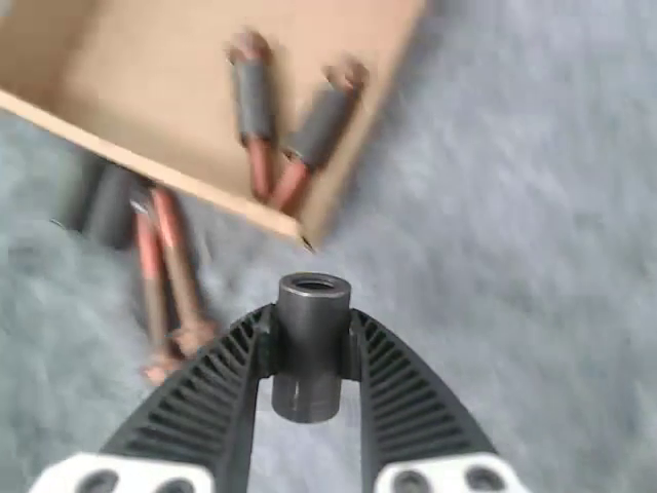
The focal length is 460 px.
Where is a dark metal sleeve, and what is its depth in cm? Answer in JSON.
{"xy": [313, 300], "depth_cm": 11.2}
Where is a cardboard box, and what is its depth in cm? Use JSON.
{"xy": [126, 77], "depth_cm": 23.1}
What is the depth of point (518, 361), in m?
0.186
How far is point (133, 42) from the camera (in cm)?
23.4
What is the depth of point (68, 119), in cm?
23.0
